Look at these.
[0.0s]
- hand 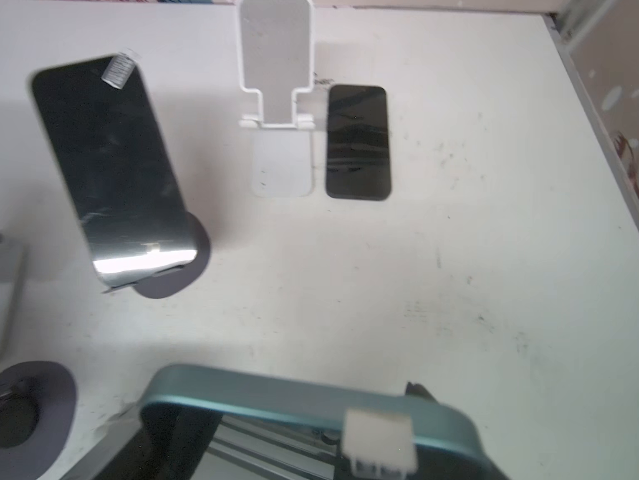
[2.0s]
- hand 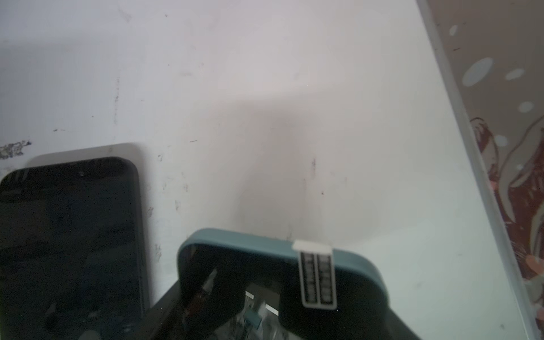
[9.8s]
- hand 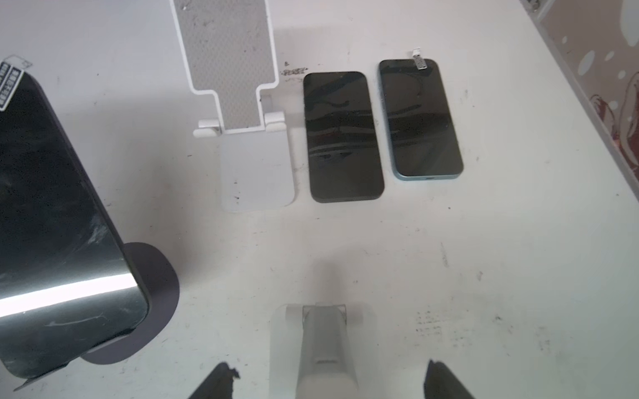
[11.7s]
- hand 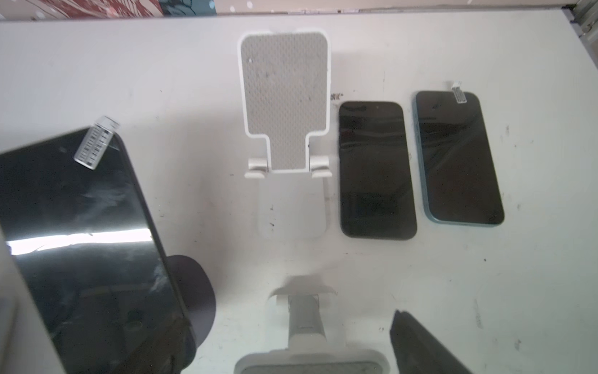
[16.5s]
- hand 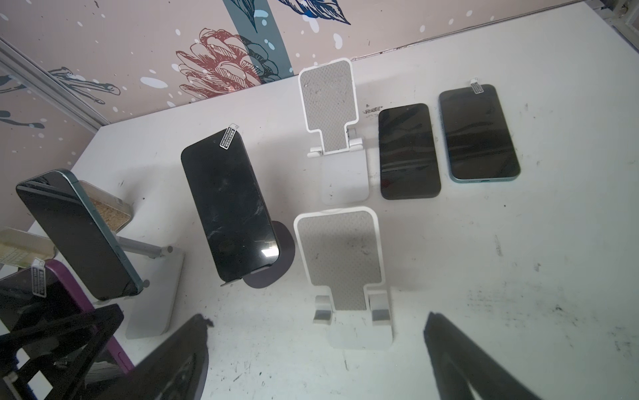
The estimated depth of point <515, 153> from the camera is 26.4 centimetres.
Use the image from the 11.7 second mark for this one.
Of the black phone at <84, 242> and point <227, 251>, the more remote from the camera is point <227, 251>.
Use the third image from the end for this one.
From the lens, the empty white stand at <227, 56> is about 21.1 centimetres away.
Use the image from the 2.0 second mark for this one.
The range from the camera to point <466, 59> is 21.6 centimetres.
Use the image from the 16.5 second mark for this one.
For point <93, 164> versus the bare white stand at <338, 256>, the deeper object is point <93, 164>.
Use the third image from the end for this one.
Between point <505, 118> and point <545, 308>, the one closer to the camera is point <545, 308>.
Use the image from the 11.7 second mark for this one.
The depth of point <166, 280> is 14.4 centimetres.
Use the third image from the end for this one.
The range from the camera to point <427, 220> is 25.9 centimetres.
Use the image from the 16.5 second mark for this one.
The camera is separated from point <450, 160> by 28.4 centimetres.
